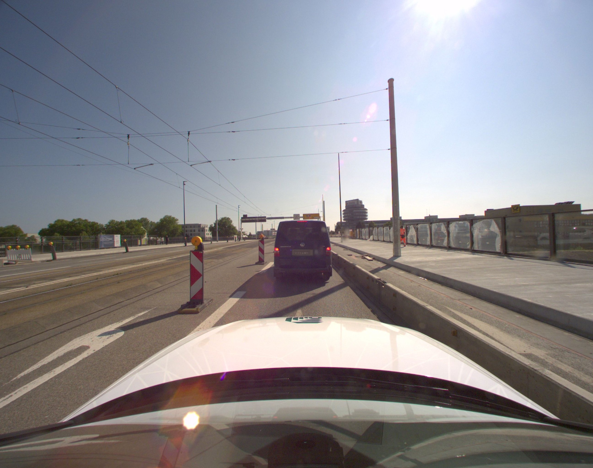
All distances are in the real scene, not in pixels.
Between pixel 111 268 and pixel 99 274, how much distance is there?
158 cm

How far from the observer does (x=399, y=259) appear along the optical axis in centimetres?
1076

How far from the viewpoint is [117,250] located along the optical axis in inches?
1121

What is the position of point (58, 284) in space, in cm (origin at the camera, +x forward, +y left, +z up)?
(641, 698, -147)

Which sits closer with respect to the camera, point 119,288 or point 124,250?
point 119,288

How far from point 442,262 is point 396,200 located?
13.7 feet

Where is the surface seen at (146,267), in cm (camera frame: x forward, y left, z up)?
(955, 664, -146)

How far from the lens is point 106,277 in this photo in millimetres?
7355

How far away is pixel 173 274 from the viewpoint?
300 inches

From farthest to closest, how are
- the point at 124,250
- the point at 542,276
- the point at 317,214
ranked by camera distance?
1. the point at 317,214
2. the point at 124,250
3. the point at 542,276

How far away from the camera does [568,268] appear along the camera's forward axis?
22.3 feet

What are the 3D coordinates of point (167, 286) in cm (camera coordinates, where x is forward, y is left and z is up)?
(650, 390, -155)

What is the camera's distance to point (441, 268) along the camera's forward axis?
7.94 meters

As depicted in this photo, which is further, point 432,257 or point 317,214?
point 317,214

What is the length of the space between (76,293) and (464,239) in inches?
667

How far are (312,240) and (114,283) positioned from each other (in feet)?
19.1

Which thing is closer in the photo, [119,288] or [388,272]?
[119,288]

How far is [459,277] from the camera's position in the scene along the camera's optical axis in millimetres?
6499

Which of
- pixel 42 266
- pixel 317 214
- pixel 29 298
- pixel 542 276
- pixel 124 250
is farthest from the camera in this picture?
pixel 317 214

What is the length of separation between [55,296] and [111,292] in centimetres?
111

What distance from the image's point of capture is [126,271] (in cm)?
848

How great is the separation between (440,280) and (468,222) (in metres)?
8.17

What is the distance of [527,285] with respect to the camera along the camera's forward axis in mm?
5221
